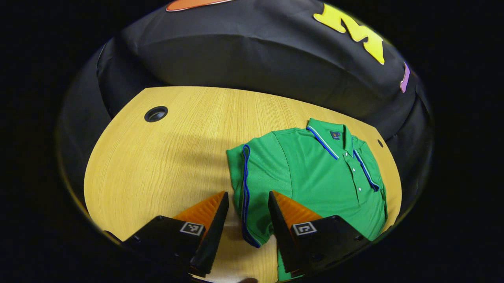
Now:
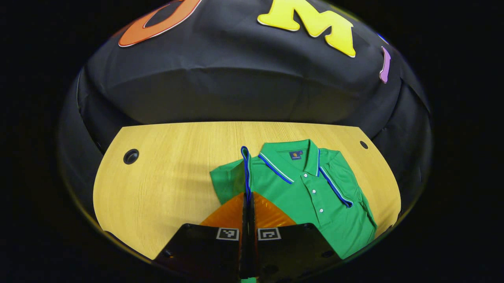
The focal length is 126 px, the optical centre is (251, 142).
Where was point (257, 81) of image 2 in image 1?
[307, 62]
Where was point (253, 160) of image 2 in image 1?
[303, 131]
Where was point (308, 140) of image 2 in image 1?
[343, 125]
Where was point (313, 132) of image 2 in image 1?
[344, 121]
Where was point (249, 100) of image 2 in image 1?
[296, 78]
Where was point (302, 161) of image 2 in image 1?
[341, 142]
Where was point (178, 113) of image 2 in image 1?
[219, 77]
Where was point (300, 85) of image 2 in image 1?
[340, 76]
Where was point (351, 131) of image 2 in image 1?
[371, 129]
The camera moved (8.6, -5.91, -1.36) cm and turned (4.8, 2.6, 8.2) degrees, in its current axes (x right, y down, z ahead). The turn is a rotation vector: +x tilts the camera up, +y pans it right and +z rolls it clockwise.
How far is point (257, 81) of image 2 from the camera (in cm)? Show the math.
In image 1: (307, 62)
Lens distortion: too large to triangulate
Depth by eye: about 27.7 cm
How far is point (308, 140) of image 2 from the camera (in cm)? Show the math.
In image 1: (343, 125)
Lens distortion: too large to triangulate
Depth by eye: about 32.1 cm
